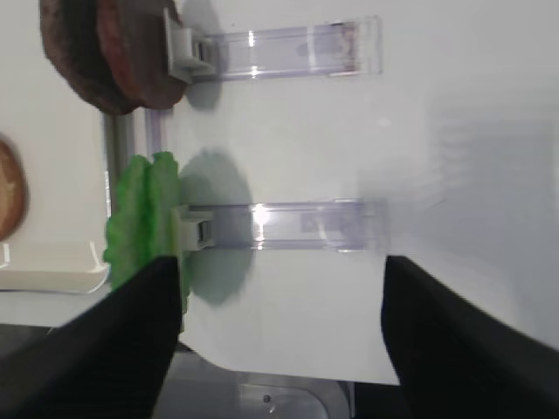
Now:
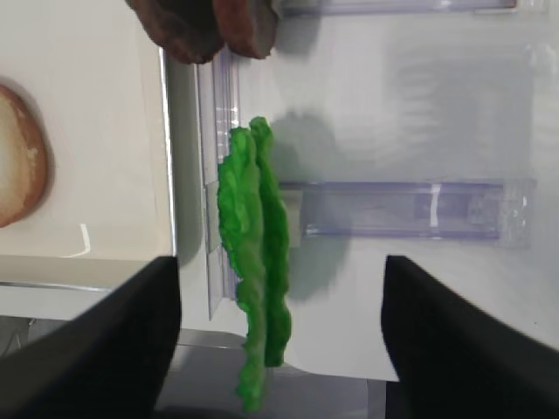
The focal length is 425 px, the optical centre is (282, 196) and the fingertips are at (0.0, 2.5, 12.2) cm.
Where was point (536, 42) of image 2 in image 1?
[375, 96]
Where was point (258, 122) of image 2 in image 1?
[164, 154]
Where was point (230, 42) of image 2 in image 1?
[129, 97]
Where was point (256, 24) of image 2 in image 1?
[148, 85]
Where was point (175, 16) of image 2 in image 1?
[97, 82]
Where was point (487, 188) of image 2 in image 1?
[353, 205]
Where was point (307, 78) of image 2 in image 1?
[215, 126]
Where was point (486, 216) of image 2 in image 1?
[354, 228]
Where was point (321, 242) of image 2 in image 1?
[230, 254]
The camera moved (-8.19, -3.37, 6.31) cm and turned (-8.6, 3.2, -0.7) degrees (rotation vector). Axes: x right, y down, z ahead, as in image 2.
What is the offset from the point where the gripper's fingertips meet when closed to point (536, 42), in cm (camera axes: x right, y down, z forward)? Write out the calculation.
Same point in image 1: (375, 96)
Lens distortion: small
Without the rotation = (375, 96) rotated by (8.6, -3.2, 0.7) degrees = (356, 28)
Disparity in x = 356 − 536 = -180 px
Pixels from centre = 356 − 282 = 74 px
Depth = (focal length × move right − pixels from centre × move ahead) / disparity = (425 × (-8.19) − 74 × 6.31) / (-180) = (-3480.75 − 466.94) / (-180) = -3947.69 / (-180) = 21.9 cm
Right of the camera ≈ 13.0 cm
Down from the camera ≈ -7.8 cm
Offset = (right, down, depth) − fingertips = (13.0, -7.8, 21.9) − (0.0, 2.5, 12.2) = (13.0, -10.3, 9.7) cm
Between the fingers? no
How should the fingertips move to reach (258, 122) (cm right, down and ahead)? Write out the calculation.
Same point in image 1: (164, 154)
Lens distortion: small
Without the rotation = (164, 154) rotated by (8.6, -3.2, 0.7) degrees = (135, 85)
Disparity in x = 135 − 258 = -123 px
Pixels from centre = 135 − 282 = -147 px
Depth = (focal length × move right − pixels from centre × move ahead) / disparity = (425 × (-8.19) − (-147) × 6.31) / (-123) = (-3480.75 − (-927.57)) / (-123) = -2553.18 / (-123) = 20.8 cm
Right of the camera = (x − centre x) × depth / focal length = (258 − 282) × 20.8 / 425 = -1.2 cm
Down from the camera = (y − centre y) × depth / focal length = (122 − 196) × 20.8 / 425 = -3.6 cm
Offset = (right, down, depth) − fingertips = (-1.2, -3.6, 20.8) − (0.0, 2.5, 12.2) = (-1.2, -6.1, 8.6) cm
Between the fingers? no
